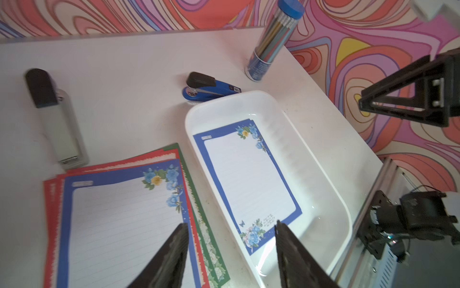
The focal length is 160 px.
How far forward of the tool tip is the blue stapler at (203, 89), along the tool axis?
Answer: 13.2 inches
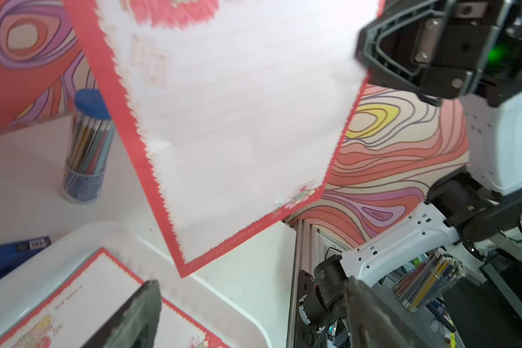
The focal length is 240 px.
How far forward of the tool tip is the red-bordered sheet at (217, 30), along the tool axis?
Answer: 2.1 inches
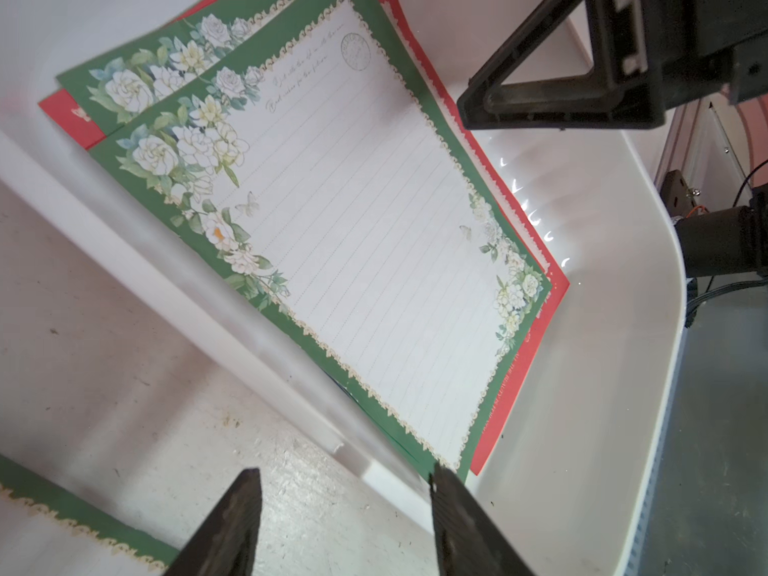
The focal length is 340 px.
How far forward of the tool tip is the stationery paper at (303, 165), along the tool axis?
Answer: 5.3 inches
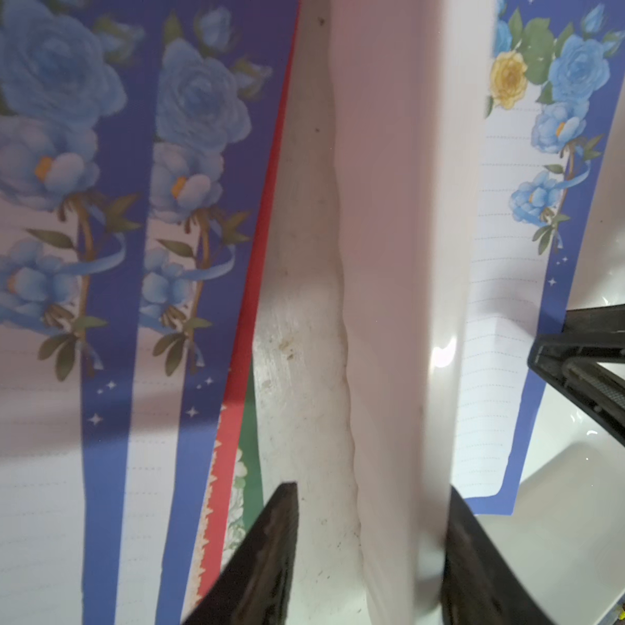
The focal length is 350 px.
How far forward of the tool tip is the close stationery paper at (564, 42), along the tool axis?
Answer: 3.6 inches
